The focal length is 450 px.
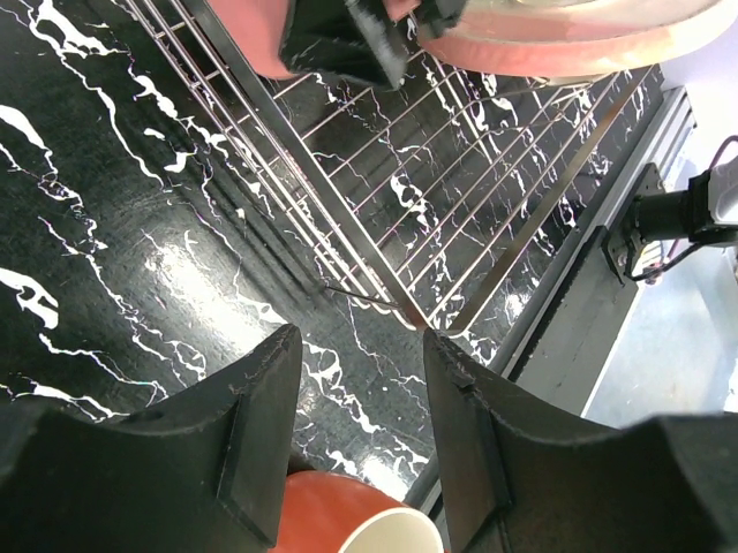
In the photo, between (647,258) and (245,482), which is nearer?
(245,482)

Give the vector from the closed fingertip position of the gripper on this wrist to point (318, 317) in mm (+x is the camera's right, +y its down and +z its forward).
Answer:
(-36, 7, 179)

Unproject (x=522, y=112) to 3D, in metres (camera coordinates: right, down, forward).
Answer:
(0.164, -0.182, 0.483)

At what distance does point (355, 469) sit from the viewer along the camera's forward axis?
0.34 m

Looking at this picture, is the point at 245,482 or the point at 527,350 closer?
the point at 245,482

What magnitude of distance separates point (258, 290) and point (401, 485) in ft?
0.66

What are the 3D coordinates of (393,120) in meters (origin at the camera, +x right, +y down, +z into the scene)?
(0.019, -0.134, 0.376)

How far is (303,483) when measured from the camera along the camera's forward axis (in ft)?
0.94

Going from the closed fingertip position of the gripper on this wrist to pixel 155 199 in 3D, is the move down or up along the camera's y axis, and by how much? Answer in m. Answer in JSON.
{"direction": "up", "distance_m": 0.067}

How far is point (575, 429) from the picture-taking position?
70mm

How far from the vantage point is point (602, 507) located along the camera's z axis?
0.05m

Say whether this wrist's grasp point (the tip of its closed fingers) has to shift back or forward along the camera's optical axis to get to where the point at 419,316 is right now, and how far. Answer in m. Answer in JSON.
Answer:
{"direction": "forward", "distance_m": 0.087}

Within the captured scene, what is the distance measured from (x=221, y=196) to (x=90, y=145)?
0.249 ft

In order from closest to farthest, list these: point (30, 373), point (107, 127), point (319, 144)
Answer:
point (30, 373)
point (107, 127)
point (319, 144)

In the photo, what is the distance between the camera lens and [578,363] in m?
0.52

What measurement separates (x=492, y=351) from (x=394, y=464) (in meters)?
0.15

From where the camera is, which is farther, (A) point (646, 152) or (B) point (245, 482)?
(A) point (646, 152)

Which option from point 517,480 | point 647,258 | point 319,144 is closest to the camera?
point 517,480

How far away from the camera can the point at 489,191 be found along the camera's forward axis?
44.2 cm

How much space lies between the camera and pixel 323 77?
336 mm

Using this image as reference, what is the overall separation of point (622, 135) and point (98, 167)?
63.5cm

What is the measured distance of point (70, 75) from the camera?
0.796ft

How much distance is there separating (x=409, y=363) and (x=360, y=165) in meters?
0.17

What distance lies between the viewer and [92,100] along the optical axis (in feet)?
0.81

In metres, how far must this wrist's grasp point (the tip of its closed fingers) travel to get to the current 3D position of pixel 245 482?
0.07

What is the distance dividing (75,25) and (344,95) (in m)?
0.17

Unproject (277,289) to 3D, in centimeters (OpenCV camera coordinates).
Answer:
(-6.4, 0.6, 31.0)
